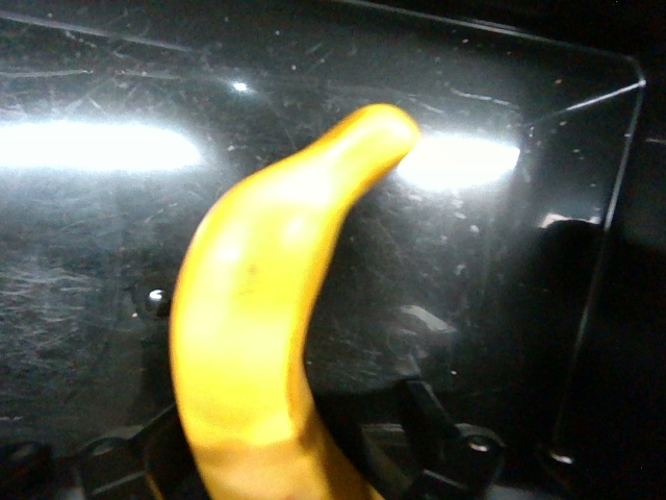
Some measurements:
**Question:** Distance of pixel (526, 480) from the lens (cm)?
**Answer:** 10.1 cm or so.

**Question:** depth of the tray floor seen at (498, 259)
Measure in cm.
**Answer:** Maybe 14.1 cm.

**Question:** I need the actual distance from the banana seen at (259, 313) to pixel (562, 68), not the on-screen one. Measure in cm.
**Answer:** It's about 12.7 cm.

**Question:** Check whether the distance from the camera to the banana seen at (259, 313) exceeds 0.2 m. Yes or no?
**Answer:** no

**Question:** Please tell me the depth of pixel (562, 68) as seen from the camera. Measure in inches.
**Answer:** Somewhere near 5.3 in.

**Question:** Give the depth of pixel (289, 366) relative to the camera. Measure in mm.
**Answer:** It's about 113 mm away.

